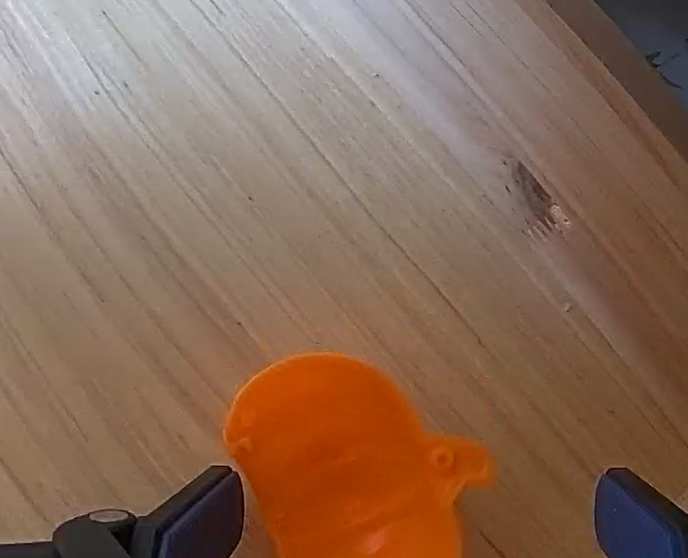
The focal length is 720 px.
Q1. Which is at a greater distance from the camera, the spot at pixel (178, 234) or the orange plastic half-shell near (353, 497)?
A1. spot at pixel (178, 234)

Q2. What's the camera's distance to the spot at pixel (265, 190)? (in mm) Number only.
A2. 191

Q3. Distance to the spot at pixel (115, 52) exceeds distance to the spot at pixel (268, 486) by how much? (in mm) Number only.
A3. 39

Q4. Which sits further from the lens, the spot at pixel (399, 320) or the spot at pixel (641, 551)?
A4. spot at pixel (399, 320)

